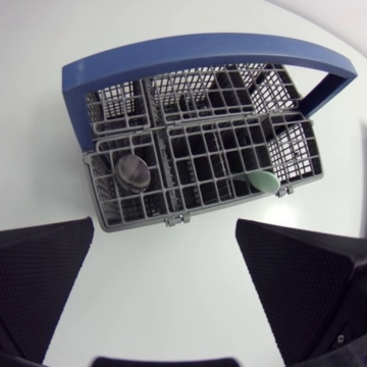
* **closest between the green utensil at pixel (x=265, y=181) and the basket at pixel (x=195, y=153):** The green utensil
* **sensor-to-blue handle at pixel (x=205, y=55) distance:** 91 millimetres
* **foreground pick, the metal spoon at pixel (x=131, y=173) vs the surface at (x=1, y=80):** The metal spoon at pixel (x=131, y=173)
* **lens-to-surface at (x=1, y=170) distance:** 258 millimetres
* **the surface at (x=50, y=318) distance to camera:** 64 millimetres
* **the surface at (x=2, y=98) depth:** 272 millimetres
* **distance from camera to the surface at (x=74, y=23):** 316 millimetres
* **the surface at (x=59, y=26) or the surface at (x=348, y=96) farther away:** The surface at (x=348, y=96)
